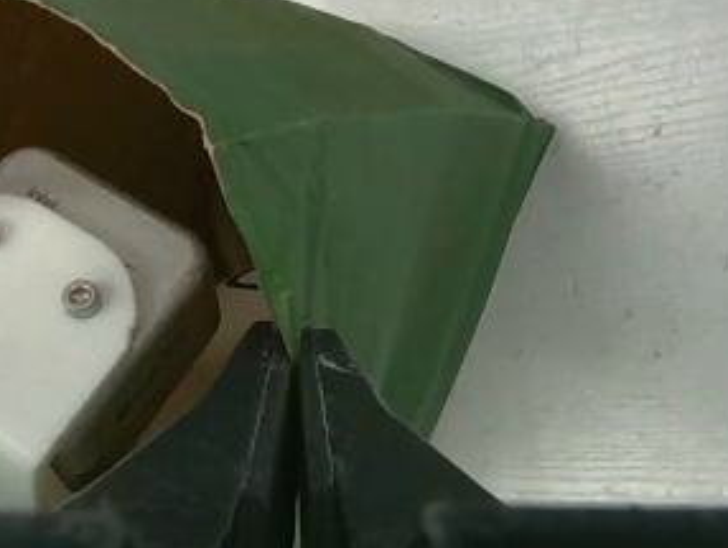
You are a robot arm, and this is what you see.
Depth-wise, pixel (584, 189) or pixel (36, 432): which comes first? pixel (36, 432)
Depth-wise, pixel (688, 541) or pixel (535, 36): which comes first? pixel (688, 541)
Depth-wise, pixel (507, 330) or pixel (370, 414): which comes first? pixel (370, 414)
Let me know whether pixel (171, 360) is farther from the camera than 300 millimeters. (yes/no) no
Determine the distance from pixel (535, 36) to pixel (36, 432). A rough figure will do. 280 millimeters
